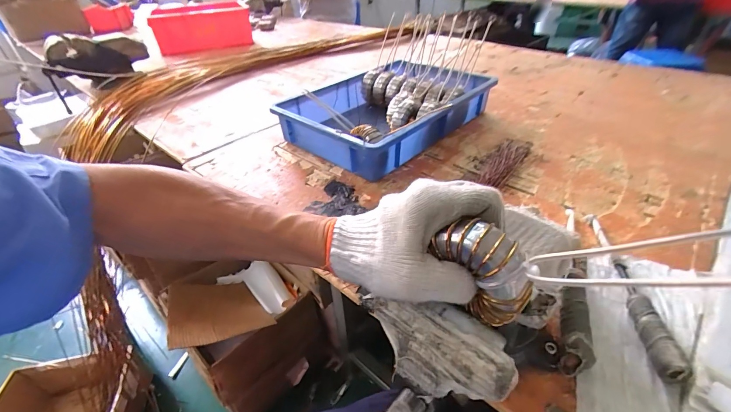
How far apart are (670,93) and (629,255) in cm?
64.1

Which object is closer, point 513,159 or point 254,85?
point 513,159

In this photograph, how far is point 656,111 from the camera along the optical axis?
75.1cm

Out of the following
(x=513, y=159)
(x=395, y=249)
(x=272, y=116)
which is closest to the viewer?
(x=395, y=249)

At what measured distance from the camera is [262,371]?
97.9 cm

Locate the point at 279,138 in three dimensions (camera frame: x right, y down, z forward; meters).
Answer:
(-0.186, -0.145, 0.745)

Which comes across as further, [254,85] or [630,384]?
[254,85]

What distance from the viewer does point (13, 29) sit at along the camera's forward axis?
5.212 feet

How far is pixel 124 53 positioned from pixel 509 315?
134.9cm

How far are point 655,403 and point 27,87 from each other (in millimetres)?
3033

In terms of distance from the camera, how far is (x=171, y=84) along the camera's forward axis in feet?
3.52

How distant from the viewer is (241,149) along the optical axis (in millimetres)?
745

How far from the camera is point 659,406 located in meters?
0.30

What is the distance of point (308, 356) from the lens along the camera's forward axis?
1058 millimetres

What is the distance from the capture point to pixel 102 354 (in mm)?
1079

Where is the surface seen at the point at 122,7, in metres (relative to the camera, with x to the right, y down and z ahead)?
(-1.396, -1.142, 1.978)

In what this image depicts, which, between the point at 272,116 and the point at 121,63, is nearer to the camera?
the point at 272,116

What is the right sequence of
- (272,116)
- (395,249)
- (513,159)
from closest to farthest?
(395,249) < (513,159) < (272,116)

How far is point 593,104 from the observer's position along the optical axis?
2.669ft

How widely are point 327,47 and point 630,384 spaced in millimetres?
1423

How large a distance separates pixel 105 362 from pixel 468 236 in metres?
1.30

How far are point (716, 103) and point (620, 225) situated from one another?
568mm

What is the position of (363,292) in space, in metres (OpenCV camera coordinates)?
(-0.002, 0.105, 0.418)
